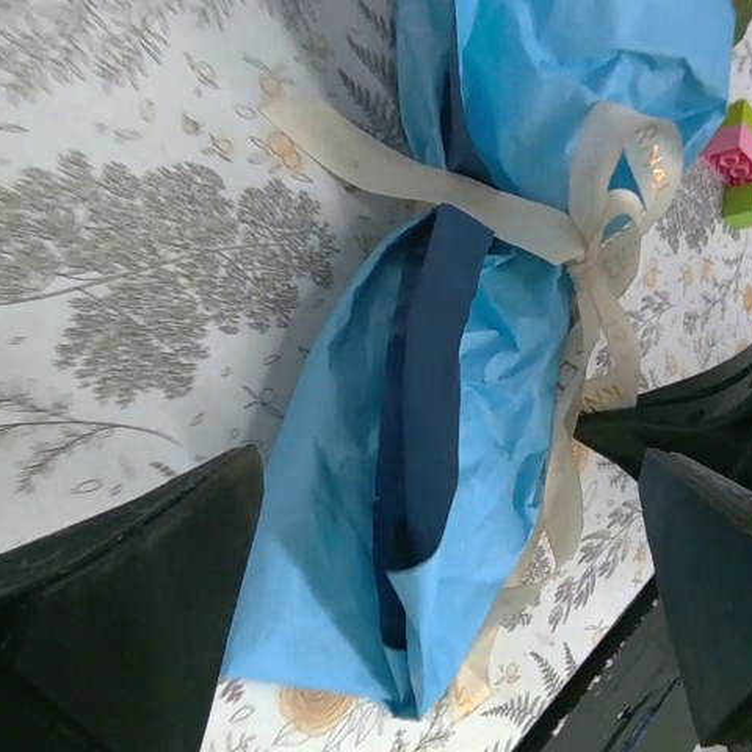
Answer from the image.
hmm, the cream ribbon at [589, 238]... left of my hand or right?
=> right
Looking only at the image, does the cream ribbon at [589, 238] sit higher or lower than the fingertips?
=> higher
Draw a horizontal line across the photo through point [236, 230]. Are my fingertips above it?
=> no
